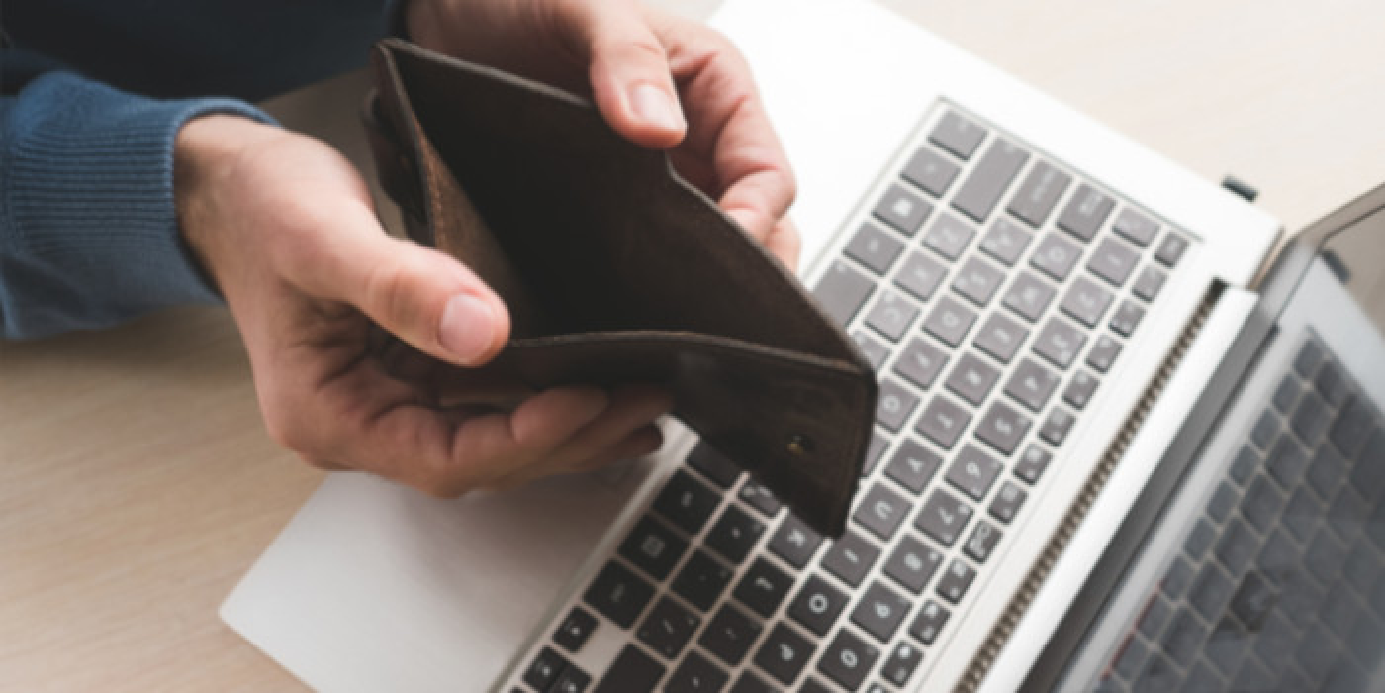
The open wallet located at (622, 274) appears at a camera distance of 34.5 centimeters.
Judging from the image, the open wallet located at (622, 274) is about 11.5 centimeters long.
